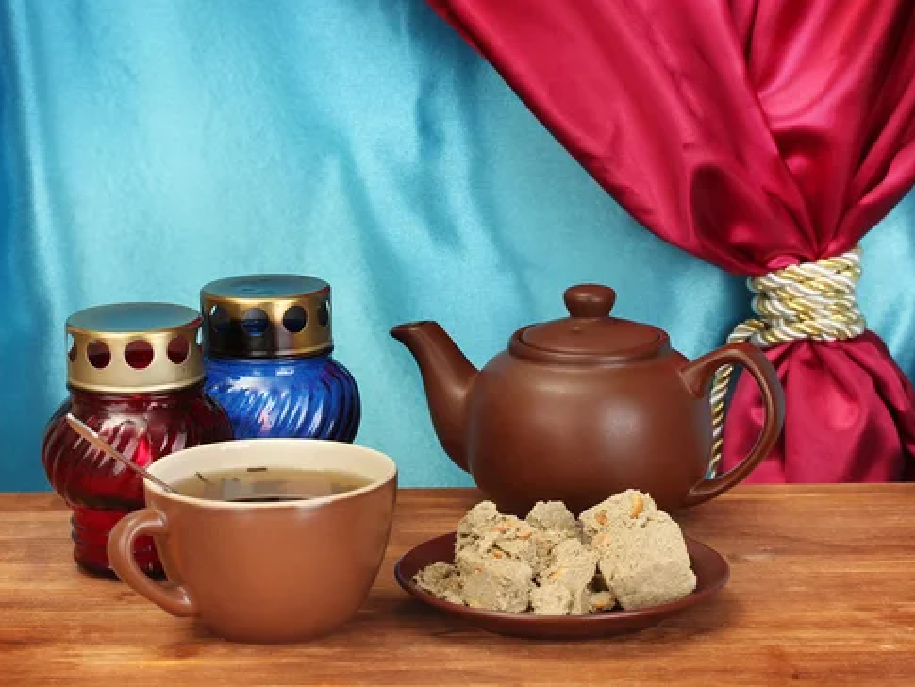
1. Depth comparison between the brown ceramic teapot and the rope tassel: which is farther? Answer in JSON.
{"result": "rope tassel"}
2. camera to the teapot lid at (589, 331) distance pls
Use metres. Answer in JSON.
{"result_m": 1.38}
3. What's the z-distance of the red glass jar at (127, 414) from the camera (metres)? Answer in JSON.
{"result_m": 1.33}
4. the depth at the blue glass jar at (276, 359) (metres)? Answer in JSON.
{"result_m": 1.42}
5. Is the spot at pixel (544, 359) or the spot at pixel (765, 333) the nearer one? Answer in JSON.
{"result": "spot at pixel (544, 359)"}
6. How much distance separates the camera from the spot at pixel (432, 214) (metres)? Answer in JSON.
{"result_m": 1.72}
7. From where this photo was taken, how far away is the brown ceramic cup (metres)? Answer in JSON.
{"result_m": 1.19}
